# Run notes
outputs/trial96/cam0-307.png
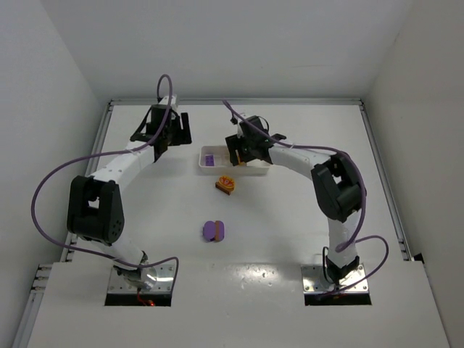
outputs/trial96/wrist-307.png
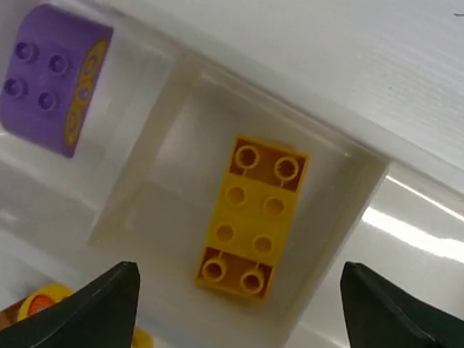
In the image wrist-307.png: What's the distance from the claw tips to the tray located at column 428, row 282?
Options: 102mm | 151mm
102mm

